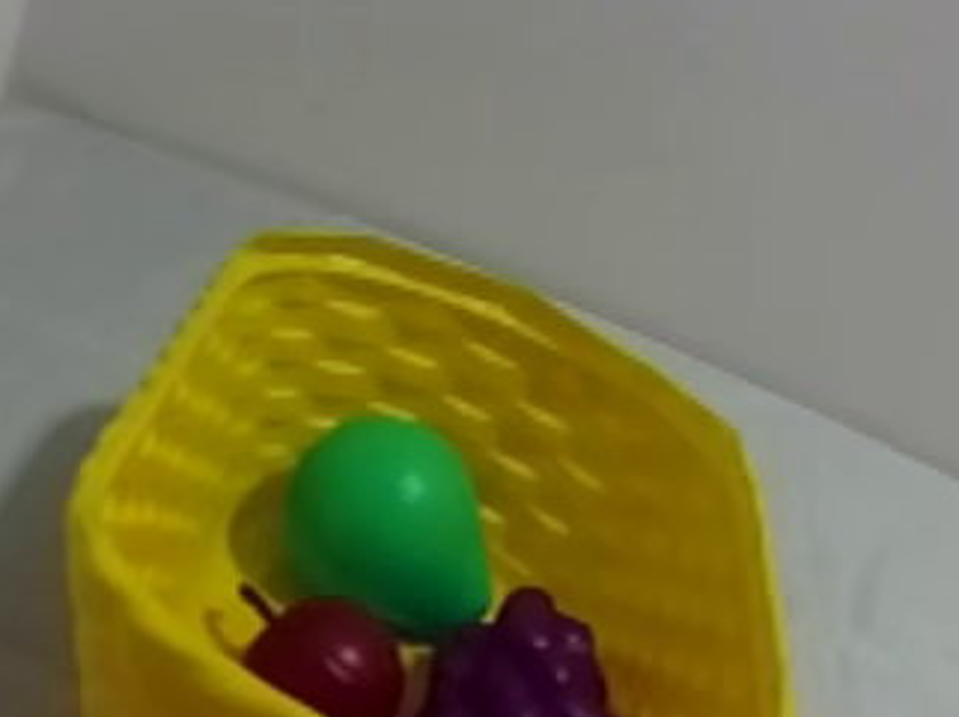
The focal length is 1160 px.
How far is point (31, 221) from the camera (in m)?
0.58
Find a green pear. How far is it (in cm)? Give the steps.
Position in the image: (388, 519)
Endpoints: (281, 538), (479, 516)
Apparent size = sqrt((479 - 281)^2 + (538 - 516)^2) = 199 px
Physical size ≈ 6.7 cm
Distance from the camera = focal length * physical size / apparent size = 1160 * 6.7 / 199 = 39.1 cm
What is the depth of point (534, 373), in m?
0.40
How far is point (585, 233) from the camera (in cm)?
62.9
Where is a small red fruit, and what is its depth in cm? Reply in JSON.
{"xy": [335, 661], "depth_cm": 32.4}
